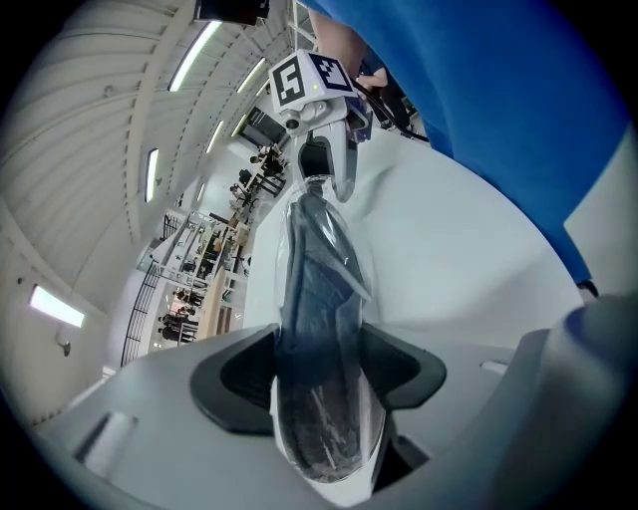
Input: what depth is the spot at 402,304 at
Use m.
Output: About 0.14 m.
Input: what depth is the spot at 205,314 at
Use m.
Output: About 1.22 m.
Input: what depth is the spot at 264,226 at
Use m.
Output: About 0.62 m.
